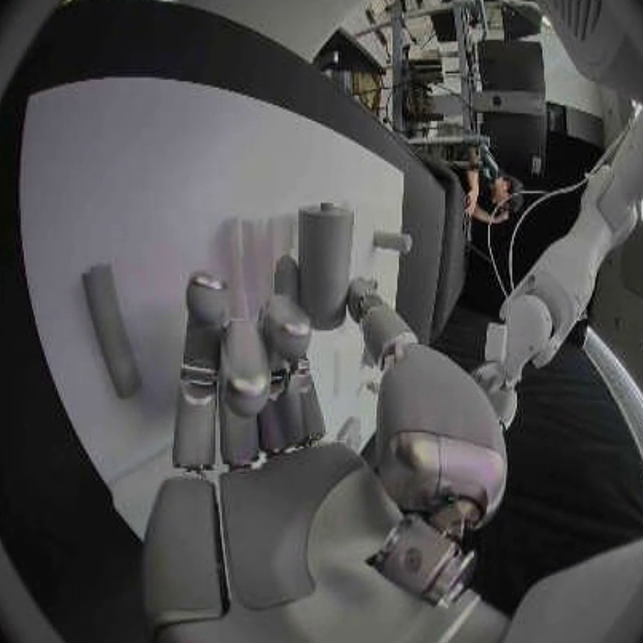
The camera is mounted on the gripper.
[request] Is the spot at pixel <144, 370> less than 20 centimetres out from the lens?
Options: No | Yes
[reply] Yes
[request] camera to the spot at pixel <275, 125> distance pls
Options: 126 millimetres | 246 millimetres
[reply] 126 millimetres
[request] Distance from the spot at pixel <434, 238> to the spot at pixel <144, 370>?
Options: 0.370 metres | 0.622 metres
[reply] 0.622 metres
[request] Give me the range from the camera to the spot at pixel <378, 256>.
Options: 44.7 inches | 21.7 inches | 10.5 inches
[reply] 10.5 inches
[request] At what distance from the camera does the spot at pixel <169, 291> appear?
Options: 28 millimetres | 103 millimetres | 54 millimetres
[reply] 103 millimetres
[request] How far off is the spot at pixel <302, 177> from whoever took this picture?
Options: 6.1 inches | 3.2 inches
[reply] 6.1 inches
